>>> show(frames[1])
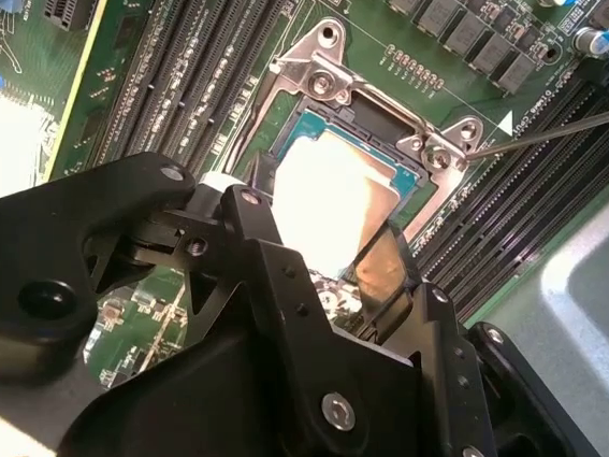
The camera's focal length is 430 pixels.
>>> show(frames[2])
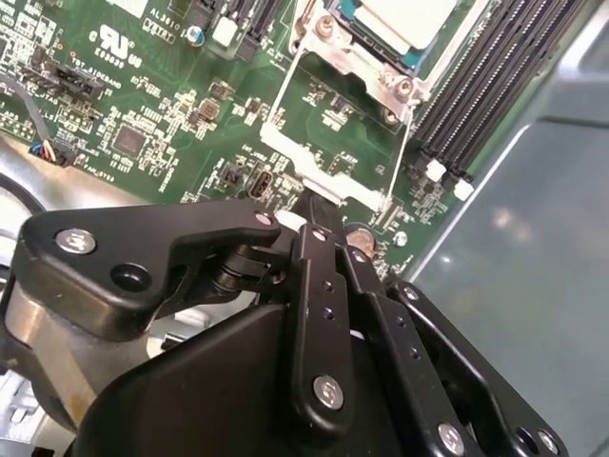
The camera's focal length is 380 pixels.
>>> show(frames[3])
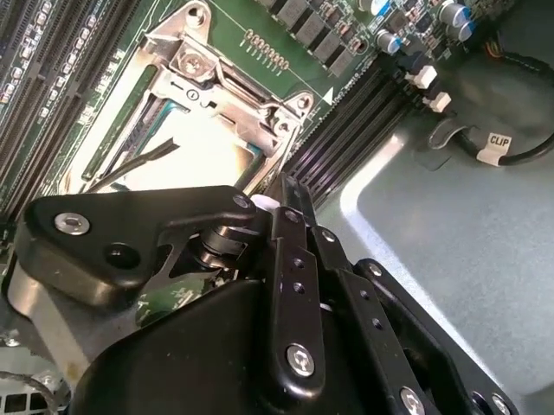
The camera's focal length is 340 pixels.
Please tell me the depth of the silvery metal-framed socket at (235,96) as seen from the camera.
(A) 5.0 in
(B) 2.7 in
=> A
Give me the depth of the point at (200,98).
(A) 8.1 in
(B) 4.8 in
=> B
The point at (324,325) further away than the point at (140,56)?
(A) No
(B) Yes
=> A
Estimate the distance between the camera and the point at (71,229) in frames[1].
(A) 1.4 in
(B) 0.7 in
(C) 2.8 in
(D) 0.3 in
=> C
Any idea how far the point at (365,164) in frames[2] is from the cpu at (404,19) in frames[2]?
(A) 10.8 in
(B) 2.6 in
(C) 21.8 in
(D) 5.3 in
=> B
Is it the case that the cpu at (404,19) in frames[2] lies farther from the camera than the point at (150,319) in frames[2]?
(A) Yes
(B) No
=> A
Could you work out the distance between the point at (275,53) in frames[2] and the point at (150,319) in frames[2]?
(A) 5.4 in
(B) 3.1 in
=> A
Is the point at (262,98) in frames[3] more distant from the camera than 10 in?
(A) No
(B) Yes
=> A
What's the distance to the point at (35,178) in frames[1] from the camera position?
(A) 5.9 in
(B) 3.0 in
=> A
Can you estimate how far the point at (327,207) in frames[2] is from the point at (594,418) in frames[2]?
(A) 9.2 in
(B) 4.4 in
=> B
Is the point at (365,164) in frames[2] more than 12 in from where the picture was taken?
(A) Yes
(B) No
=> B
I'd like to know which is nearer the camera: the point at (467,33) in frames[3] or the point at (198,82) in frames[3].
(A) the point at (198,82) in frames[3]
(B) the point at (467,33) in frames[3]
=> A
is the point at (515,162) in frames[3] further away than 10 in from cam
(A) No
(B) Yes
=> A
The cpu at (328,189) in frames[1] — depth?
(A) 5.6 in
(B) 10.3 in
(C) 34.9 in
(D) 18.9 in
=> A
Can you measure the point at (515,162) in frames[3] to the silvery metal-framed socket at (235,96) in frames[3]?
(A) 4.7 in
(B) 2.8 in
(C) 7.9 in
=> A
